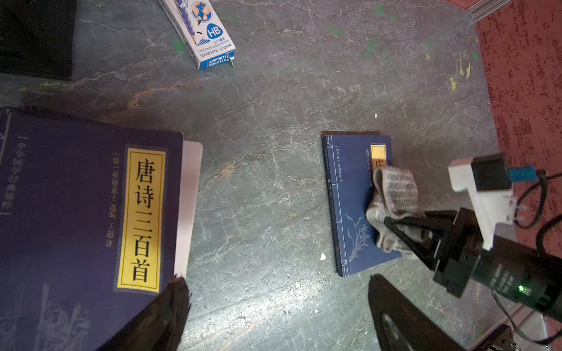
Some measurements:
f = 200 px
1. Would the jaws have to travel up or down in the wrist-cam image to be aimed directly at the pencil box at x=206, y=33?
up
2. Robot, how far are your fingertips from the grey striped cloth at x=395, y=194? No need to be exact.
258 mm
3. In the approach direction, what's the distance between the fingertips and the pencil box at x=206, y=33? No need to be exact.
207 mm
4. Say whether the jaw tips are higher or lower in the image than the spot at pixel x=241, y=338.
higher
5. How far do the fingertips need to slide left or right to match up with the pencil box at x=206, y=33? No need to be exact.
left 82 mm
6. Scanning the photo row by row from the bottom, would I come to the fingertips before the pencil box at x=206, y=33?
yes
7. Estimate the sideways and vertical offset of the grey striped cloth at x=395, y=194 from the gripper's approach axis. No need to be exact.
right 170 mm, then down 67 mm
